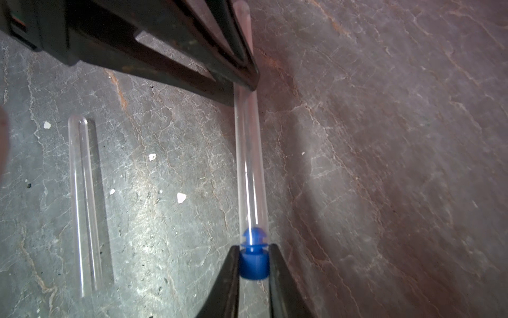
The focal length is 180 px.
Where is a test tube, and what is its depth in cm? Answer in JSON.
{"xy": [87, 251], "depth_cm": 14.9}
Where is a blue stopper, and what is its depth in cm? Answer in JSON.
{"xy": [254, 264], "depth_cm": 8.4}
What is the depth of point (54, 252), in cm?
14.8
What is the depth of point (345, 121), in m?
0.188
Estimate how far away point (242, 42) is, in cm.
10.1
